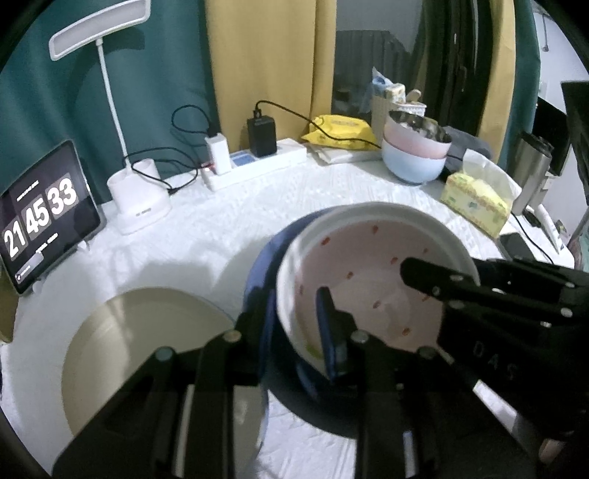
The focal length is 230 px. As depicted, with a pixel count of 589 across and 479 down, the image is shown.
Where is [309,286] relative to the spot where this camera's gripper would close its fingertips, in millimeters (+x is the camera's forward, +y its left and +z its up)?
(8, -11, 5)

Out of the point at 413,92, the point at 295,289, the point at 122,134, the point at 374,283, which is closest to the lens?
the point at 295,289

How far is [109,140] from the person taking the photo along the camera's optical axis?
0.26 metres

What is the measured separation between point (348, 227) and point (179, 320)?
16.3cm

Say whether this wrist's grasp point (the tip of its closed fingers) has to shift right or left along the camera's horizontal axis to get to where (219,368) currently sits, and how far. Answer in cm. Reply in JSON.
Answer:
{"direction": "left", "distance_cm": 2.3}

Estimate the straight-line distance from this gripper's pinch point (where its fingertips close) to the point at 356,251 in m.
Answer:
0.06

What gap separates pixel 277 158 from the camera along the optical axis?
0.37 meters

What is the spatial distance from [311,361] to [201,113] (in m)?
0.41

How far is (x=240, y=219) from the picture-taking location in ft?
0.97

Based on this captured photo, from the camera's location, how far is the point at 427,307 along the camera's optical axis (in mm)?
123

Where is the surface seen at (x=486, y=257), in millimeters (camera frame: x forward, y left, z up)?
(225, -266, -28)

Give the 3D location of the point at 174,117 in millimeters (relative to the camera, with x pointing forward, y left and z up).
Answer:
(311, 204, 206)

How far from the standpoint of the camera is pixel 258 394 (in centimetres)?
12.0

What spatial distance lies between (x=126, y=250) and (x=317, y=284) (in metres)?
0.27

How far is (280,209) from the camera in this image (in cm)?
30.6

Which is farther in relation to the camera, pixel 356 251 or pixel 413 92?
pixel 413 92

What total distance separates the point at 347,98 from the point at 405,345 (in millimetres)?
800

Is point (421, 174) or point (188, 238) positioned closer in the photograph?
point (188, 238)

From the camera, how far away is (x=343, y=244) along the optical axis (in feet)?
0.50

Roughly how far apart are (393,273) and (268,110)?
13.80 inches

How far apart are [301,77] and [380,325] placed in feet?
1.32

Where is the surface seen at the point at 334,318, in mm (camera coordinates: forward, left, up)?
(90, -18, -34)

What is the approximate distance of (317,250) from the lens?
144 mm

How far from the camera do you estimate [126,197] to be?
0.28 meters

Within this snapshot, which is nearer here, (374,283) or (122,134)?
(374,283)

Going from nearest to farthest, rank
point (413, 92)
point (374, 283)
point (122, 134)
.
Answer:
point (374, 283), point (122, 134), point (413, 92)

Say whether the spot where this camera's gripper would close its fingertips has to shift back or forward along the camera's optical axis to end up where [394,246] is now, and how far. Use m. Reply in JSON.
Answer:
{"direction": "forward", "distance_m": 0.020}
